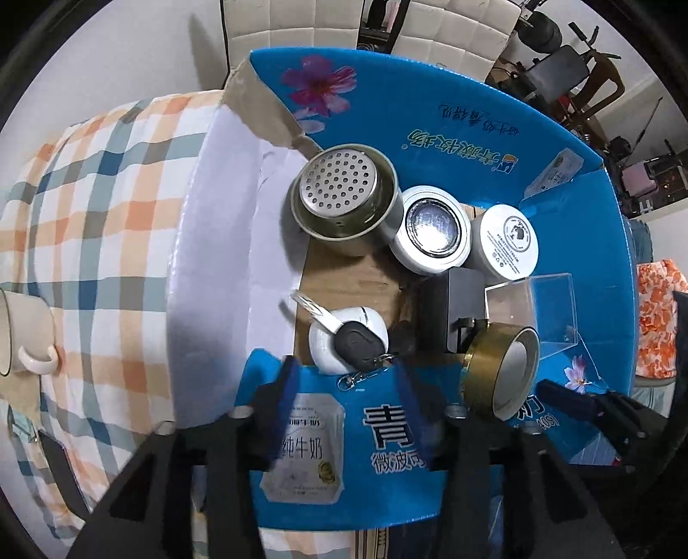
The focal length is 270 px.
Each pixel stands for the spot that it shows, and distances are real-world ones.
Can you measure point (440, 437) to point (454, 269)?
11.7 cm

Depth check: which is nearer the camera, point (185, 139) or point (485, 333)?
The closer one is point (485, 333).

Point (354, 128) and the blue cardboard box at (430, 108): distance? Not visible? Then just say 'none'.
Roughly 5.5 cm in a straight line.

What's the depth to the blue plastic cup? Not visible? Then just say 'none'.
none

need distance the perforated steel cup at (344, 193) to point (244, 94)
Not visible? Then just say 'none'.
~8.4 cm

